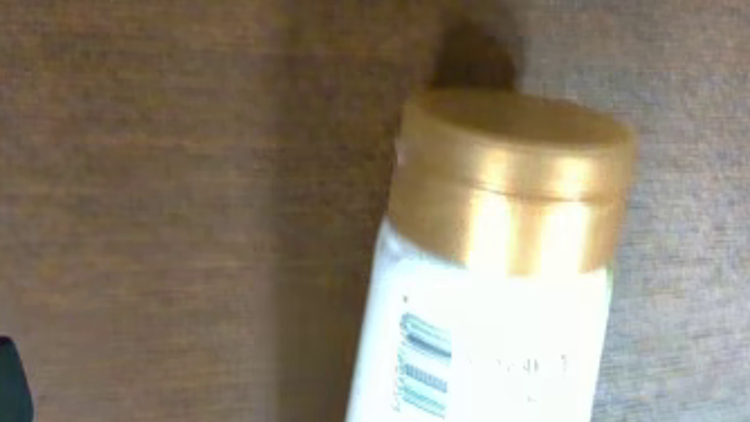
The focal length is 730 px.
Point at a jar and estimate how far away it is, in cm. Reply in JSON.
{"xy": [490, 292], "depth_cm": 13.7}
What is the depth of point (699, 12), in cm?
18.3
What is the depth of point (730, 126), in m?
0.194
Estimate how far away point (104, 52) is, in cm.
15.3
